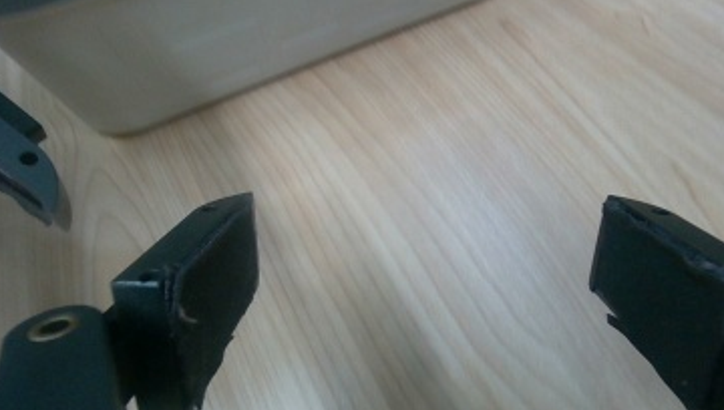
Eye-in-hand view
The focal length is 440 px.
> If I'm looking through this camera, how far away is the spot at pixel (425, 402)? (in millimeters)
About 144 mm
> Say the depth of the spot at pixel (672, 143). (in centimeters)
About 18.5 cm
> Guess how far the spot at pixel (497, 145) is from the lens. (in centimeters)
About 19.4 cm
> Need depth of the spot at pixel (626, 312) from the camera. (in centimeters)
About 8.1 cm
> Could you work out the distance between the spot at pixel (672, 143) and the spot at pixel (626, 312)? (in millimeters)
About 143 mm
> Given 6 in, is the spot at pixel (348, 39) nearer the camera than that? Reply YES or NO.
NO
